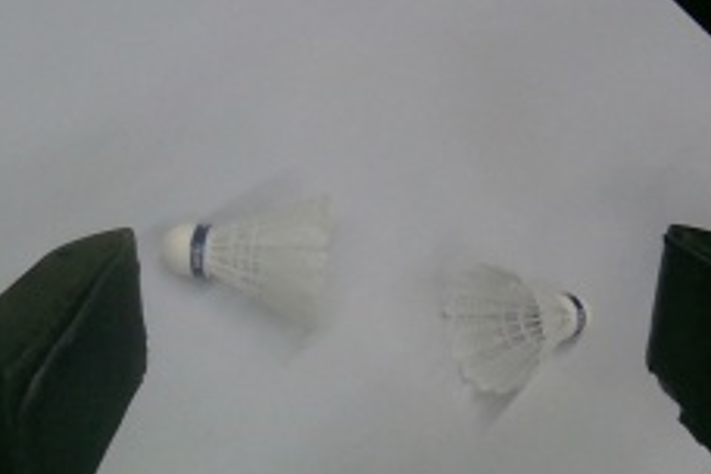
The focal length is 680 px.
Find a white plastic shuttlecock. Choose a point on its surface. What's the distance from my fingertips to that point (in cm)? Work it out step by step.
Where the fingertips would meet: at (389, 269), depth ≈ 11.4 cm
White plastic shuttlecock: at (512, 316), depth ≈ 37.4 cm
Ahead = object depth − fingertip depth = 37.4 − 11.4 = 26.0 cm
Right of the fingertips ≈ 9.0 cm
Down from the fingertips ≈ 4.3 cm
Distance = √(ahead² + right² + down²) = √(26.0² + 9.0² + 4.3²) = 27.8 cm
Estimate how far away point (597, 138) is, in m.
0.462
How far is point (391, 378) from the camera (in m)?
0.344
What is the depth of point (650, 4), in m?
0.544
